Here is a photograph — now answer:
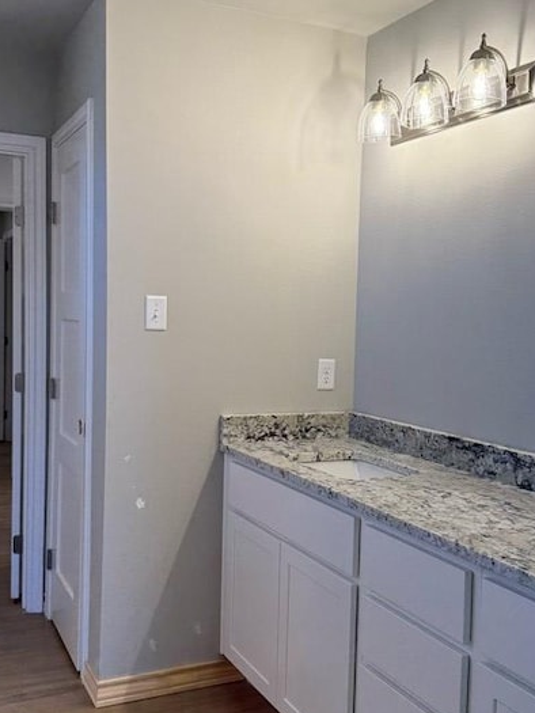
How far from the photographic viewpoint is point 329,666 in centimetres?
204

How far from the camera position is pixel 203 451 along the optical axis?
2743 mm

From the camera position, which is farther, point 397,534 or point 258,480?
point 258,480

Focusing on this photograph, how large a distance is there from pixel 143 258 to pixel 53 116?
1147mm

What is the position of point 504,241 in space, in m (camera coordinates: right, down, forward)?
(0.68, -0.33, 2.23)

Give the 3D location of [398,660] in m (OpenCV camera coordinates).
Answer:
(0.30, 0.69, 1.75)

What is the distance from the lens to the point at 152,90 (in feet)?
8.53

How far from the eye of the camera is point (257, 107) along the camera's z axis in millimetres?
2763

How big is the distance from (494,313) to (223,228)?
998 mm

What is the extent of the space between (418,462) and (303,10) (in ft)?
5.18

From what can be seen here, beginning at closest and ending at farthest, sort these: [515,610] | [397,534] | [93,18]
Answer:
1. [515,610]
2. [397,534]
3. [93,18]

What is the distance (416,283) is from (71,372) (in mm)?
1354

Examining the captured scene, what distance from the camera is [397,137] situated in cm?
267

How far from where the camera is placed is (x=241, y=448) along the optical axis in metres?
2.63

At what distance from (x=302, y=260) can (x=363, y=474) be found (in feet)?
2.73

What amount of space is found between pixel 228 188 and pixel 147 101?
15.3 inches

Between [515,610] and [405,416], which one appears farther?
[405,416]

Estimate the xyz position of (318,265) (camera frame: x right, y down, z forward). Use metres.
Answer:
(0.19, -0.34, 2.90)

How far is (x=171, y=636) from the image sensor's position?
2.74 m

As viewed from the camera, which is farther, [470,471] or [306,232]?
[306,232]

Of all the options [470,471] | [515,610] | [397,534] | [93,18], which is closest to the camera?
[515,610]

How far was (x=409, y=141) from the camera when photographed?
8.68 ft

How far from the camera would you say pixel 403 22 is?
2.68 meters
